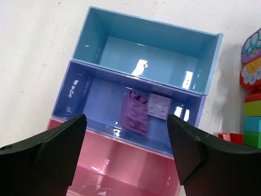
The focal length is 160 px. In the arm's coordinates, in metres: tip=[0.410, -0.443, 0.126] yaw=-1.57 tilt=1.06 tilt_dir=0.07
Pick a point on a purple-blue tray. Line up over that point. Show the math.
Purple-blue tray: pixel (77, 96)
Spot straight below the gripper: (134, 120)
Error right in the picture: about -0.082 m
Error up in the picture: about 0.036 m
Picture right, in the arm's axes = (cos(yaw), sin(yaw)) = (cos(-1.57), sin(-1.57)) = (0.001, -1.000)
Picture up, in the arm's axes = (-sin(yaw), cos(yaw)) = (1.000, 0.001)
Move = error right * picture right + error up * picture up = -0.082 * (0.001, -1.000) + 0.036 * (1.000, 0.001) = (0.036, 0.082) m
Goal = tip + move = (0.410, -0.443) + (0.036, 0.082) = (0.446, -0.361) m
Length of the move = sqrt(0.036^2 + 0.082^2) = 0.090 m
Lined up before moving (within 0.02 m)? 0.090 >= 0.02, so no
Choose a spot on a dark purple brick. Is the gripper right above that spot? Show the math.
Dark purple brick: pixel (135, 110)
Spot straight below the gripper: (134, 120)
Error right in the picture: about 0.003 m
Error up in the picture: about 0.014 m
Picture right, in the arm's axes = (cos(yaw), sin(yaw)) = (cos(-1.57), sin(-1.57)) = (0.001, -1.000)
Picture up, in the arm's axes = (-sin(yaw), cos(yaw)) = (1.000, 0.001)
Move = error right * picture right + error up * picture up = 0.003 * (0.001, -1.000) + 0.014 * (1.000, 0.001) = (0.014, -0.003) m
Goal = tip + move = (0.410, -0.443) + (0.014, -0.003) = (0.424, -0.446) m
Length of the move = sqrt(0.014^2 + (-0.003)^2) = 0.014 m
Lined up (within 0.02 m)? 0.014 < 0.02, so yes
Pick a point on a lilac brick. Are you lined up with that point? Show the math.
Lilac brick: pixel (160, 105)
Spot straight below the gripper: (134, 120)
Error right in the picture: about 0.038 m
Error up in the picture: about 0.022 m
Picture right, in the arm's axes = (cos(yaw), sin(yaw)) = (cos(-1.57), sin(-1.57)) = (0.001, -1.000)
Picture up, in the arm's axes = (-sin(yaw), cos(yaw)) = (1.000, 0.001)
Move = error right * picture right + error up * picture up = 0.038 * (0.001, -1.000) + 0.022 * (1.000, 0.001) = (0.022, -0.038) m
Goal = tip + move = (0.410, -0.443) + (0.022, -0.038) = (0.432, -0.481) m
Length of the move = sqrt(0.022^2 + (-0.038)^2) = 0.044 m
Lined up (within 0.02 m)? 0.044 >= 0.02, so no
